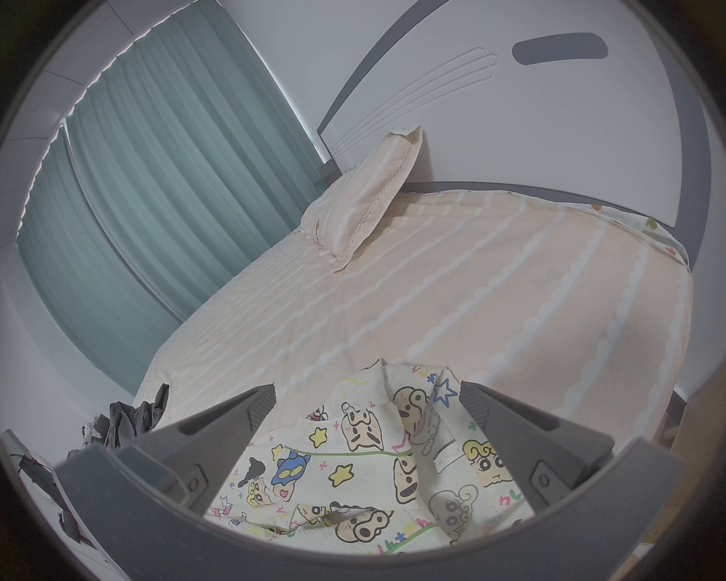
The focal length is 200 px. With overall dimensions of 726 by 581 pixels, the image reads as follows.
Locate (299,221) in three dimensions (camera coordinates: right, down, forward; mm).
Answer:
(-519, -563, 1505)

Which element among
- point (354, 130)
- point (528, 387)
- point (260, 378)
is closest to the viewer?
point (528, 387)

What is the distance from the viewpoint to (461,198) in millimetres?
406

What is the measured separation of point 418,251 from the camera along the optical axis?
0.358 metres

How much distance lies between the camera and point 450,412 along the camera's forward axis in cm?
15.3

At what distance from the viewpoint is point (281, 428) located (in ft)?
0.704

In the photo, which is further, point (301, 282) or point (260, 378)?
point (301, 282)

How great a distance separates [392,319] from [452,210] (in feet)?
1.011

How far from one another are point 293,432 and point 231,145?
66.67 inches

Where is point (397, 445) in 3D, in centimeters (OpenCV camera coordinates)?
(2.7, 11.7, 12.3)

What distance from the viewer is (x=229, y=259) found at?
4.458 ft

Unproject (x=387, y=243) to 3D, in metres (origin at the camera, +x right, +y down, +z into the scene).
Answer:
(0.055, -0.108, 0.437)

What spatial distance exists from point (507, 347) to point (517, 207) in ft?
0.952

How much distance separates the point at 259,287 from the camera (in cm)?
66.5

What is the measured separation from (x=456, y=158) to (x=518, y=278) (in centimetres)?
36.3

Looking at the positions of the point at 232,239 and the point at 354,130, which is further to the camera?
the point at 232,239

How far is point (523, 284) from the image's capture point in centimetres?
20.2

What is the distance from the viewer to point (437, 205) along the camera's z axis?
1.462 ft

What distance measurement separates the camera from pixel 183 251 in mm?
1171

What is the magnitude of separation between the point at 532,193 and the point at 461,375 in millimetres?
370

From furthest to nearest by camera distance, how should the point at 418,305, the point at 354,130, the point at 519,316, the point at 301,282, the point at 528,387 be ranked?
the point at 354,130, the point at 301,282, the point at 418,305, the point at 519,316, the point at 528,387

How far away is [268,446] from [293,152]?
1.699 meters

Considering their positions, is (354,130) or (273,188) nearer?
(354,130)
